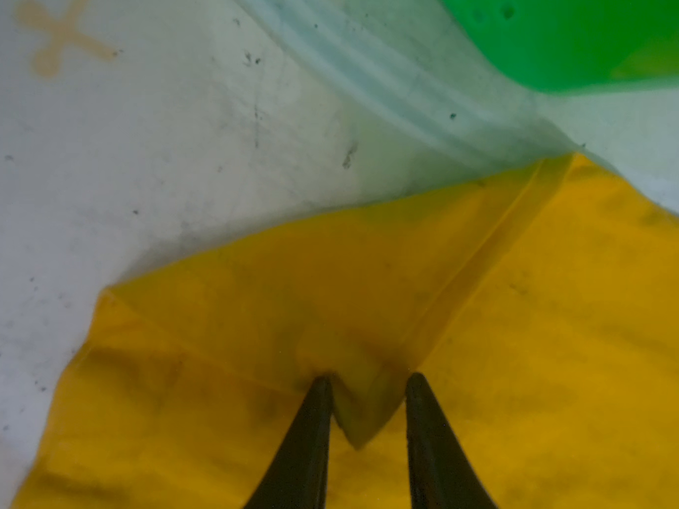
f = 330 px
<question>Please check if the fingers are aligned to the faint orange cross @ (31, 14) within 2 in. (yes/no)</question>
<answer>no</answer>
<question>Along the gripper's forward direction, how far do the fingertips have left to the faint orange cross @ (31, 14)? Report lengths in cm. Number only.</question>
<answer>3.5</answer>
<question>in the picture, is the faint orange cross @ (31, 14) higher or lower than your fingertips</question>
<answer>higher</answer>
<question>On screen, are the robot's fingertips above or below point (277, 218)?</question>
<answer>below</answer>
